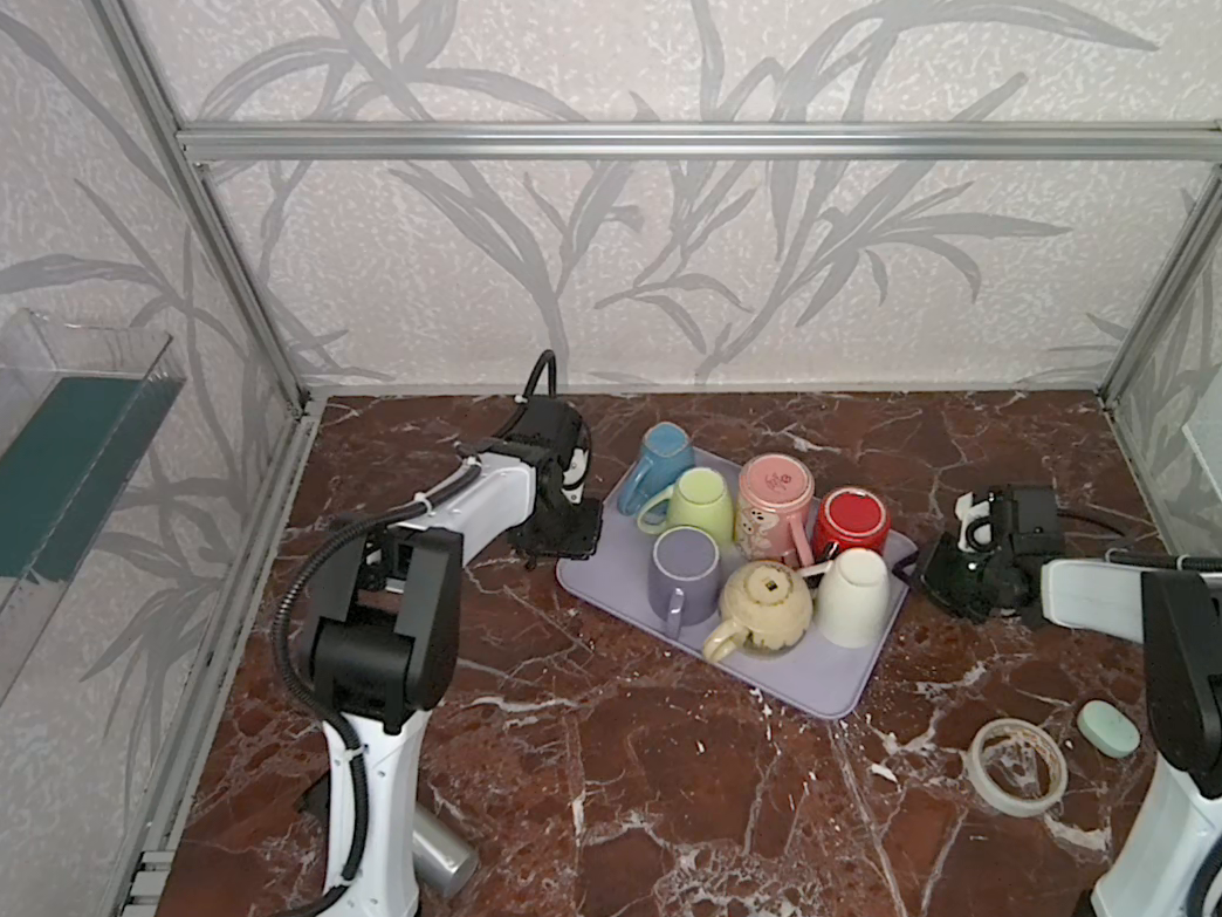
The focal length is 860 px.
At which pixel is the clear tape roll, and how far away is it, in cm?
(1016, 767), 89.6 cm
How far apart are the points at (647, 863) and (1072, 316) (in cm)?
90.8
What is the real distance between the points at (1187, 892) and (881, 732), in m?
0.351
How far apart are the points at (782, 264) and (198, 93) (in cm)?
70.3
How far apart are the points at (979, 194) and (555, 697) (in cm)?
78.1
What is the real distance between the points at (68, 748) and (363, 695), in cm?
44.4
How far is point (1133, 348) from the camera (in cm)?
120.4
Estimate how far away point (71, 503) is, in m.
0.646
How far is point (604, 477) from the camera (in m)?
1.141
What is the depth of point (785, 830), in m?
0.856
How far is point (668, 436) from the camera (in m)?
1.047
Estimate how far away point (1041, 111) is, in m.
0.972
